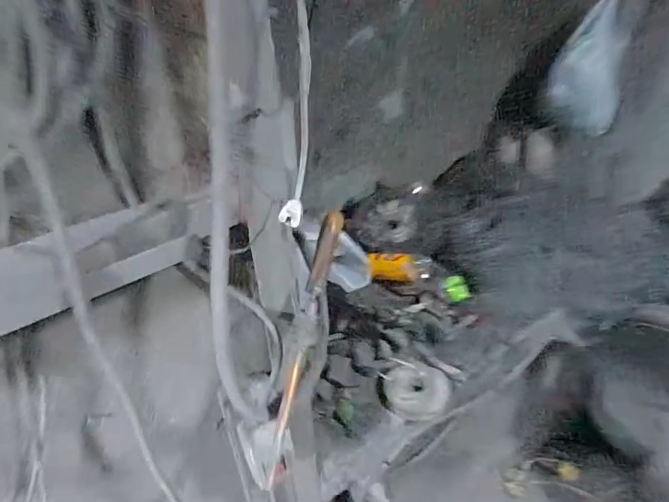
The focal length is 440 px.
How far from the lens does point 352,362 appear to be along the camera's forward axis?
2.748ft

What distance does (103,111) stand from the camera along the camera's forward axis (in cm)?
33.9

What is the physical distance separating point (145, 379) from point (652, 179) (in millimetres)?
1140

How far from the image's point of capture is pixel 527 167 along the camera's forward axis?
47.28 inches

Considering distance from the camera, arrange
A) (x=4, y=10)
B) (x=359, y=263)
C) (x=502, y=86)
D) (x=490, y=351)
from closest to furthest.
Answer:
1. (x=4, y=10)
2. (x=359, y=263)
3. (x=490, y=351)
4. (x=502, y=86)

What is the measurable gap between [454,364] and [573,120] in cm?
66.1

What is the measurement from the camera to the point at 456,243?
95.8cm

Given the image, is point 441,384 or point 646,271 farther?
point 646,271

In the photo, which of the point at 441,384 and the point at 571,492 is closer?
the point at 441,384

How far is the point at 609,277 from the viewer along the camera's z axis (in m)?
1.030

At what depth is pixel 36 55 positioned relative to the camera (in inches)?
11.35

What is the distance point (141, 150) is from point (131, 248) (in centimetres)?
8.8

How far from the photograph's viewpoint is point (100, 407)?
18.79 inches

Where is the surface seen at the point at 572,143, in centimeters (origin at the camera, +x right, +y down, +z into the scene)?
(56.6, -25.6, 110.3)

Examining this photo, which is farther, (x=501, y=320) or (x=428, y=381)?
(x=501, y=320)

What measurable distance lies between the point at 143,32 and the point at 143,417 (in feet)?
1.408

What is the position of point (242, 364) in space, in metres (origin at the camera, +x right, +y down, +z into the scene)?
(-0.127, 0.157, 0.592)

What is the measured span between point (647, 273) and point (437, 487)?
30.99 inches

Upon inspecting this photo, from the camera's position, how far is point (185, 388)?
1.767 feet

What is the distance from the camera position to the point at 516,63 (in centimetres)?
113.5

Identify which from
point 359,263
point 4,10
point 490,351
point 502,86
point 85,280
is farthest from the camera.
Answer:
point 502,86

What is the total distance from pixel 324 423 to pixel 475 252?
0.473 m

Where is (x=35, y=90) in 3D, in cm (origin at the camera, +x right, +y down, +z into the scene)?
(-21.4, -11.4, 29.4)
